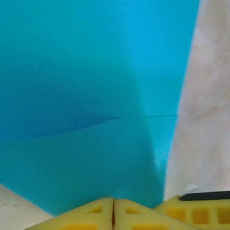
Operator: how much distance between gripper fingers and the paper near (44,55)
(Unit: centimetres)
Robot: It measures 6.3 cm.
